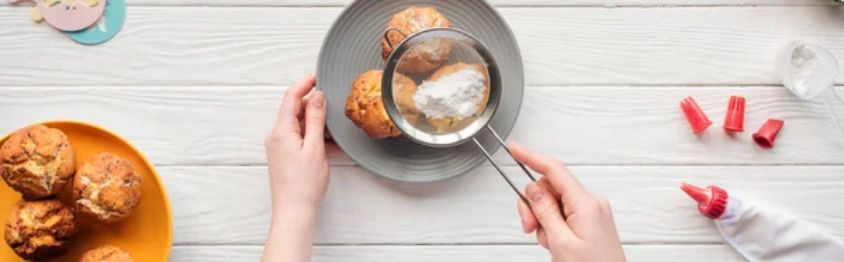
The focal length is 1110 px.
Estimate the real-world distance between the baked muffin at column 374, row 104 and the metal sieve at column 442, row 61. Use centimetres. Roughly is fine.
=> 8 cm
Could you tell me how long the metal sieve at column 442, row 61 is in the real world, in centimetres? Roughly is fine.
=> 22 cm
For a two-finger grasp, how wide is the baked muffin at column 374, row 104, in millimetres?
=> 68 mm
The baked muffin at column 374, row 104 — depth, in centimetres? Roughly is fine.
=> 111 cm
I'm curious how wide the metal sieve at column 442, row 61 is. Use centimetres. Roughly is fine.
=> 12 cm
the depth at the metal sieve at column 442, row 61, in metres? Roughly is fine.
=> 1.11 m
